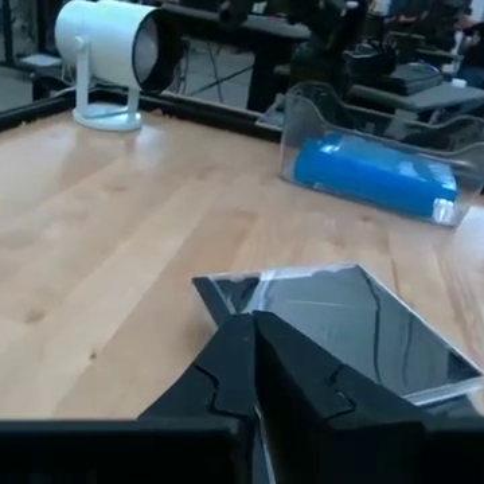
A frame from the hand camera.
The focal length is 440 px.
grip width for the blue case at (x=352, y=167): 2.8 inches
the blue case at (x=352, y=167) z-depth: 20.6 inches
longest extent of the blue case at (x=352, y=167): 7.3 inches
